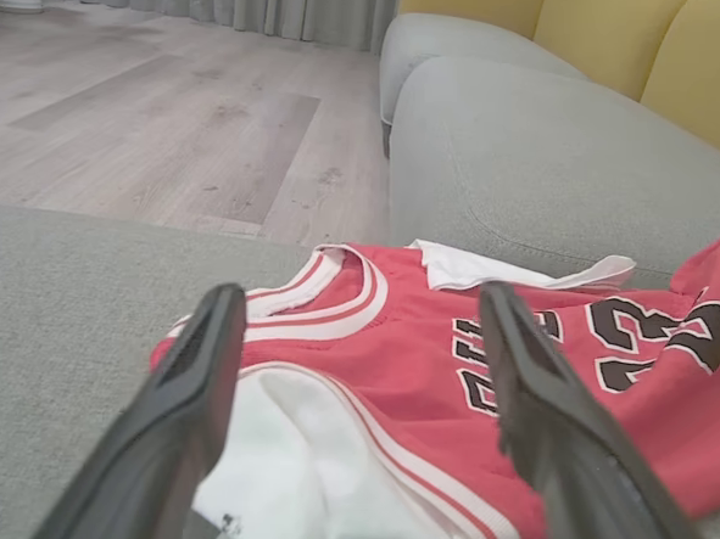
farther object (pixel column 537, row 16 | pixel column 37, row 159)	Pixel column 537, row 16
distant one of pixel column 705, row 409, pixel column 146, row 85	Pixel column 146, row 85
estimated depth of pixel column 491, row 532	0.19 metres
depth diff pixel column 149, row 21 - pixel column 361, row 177	1.52 metres
pixel column 705, row 409–pixel column 37, row 159 distance	1.42 metres
